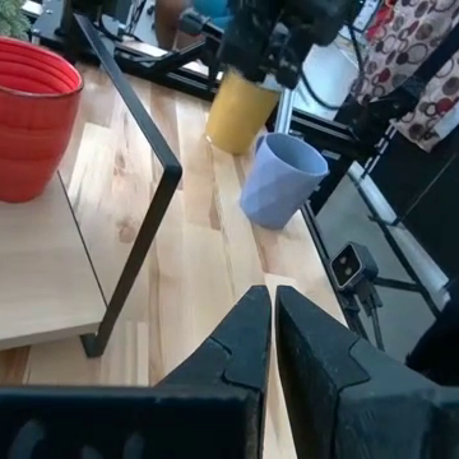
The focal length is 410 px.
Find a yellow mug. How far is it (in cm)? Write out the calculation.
Pixel: (241, 109)
Endpoints: (221, 148), (253, 83)
Apparent span = √((253 − 221)² + (148 − 83)²) = 72 px
True span ≈ 11.3 cm
Distance from the camera = focal length × true span ÷ apparent span = 410 × 11.3 ÷ 72 = 64.3 cm
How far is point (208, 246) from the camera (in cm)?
46.7
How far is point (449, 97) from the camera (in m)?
2.375
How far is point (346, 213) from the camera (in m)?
2.571
